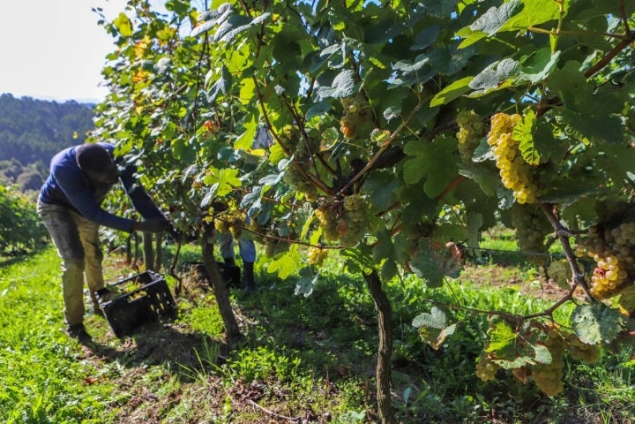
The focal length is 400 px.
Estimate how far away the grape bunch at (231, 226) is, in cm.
232.6
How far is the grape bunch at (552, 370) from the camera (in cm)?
91.9
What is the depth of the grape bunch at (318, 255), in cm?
152.7
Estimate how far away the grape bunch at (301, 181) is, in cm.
126.3
